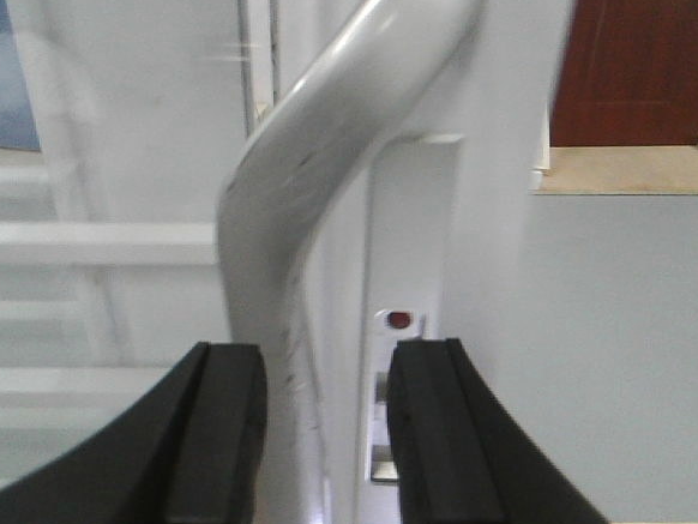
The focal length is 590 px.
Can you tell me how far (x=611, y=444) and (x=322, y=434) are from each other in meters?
1.290

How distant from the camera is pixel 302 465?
0.265 meters

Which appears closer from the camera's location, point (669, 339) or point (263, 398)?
point (263, 398)

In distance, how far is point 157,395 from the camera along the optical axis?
93 millimetres

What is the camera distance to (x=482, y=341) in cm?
24.4

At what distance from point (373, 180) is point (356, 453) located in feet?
0.455

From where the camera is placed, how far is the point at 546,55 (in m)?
0.200

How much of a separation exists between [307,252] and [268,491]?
0.138 metres

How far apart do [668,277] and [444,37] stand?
80.58 inches

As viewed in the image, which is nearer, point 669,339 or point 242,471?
point 242,471

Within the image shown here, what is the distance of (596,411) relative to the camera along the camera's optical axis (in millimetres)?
1440

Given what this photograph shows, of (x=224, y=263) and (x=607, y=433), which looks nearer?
(x=224, y=263)

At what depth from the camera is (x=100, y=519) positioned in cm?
6.5

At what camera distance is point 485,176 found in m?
0.214

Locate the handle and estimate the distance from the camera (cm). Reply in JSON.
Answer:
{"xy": [310, 180], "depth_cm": 17.2}

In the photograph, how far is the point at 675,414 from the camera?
1438 millimetres

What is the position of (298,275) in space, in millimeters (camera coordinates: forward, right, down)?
(196, -17, 4)

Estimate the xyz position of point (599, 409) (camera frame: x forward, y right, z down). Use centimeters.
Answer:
(144.9, 58.9, 34.6)
